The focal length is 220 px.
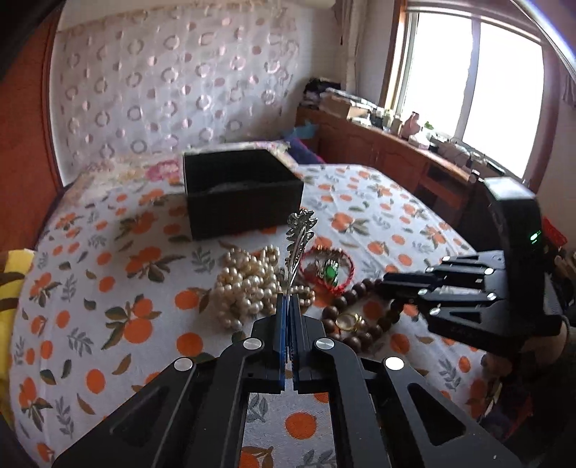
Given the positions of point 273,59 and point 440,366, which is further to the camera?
point 273,59

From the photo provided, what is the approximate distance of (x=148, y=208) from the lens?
26.3cm

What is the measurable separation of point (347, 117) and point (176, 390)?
1.914 m

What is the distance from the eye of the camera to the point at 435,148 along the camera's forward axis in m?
1.244

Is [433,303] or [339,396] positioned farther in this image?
[433,303]

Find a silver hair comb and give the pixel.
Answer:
(297, 245)

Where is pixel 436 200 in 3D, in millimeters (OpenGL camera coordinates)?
(1148, 342, -1407)

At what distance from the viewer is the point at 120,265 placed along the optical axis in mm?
185

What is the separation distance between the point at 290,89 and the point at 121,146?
1.726 metres

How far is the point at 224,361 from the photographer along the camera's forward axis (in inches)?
2.54

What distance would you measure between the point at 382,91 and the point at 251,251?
6.919 ft

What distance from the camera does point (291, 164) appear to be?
47.06 inches

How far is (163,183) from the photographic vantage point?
0.318m

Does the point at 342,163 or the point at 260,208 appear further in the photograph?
the point at 342,163

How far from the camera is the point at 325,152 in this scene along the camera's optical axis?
186.3 centimetres

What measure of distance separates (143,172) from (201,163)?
933 millimetres

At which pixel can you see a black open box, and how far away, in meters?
(241,191), 0.212 meters

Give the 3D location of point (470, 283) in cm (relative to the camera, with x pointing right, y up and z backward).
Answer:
(17.1, -3.6, -15.3)

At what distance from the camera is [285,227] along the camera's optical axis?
26.5 cm

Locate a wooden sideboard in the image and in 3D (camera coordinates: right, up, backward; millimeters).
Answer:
[396, 154], at (722, 600, -1257)
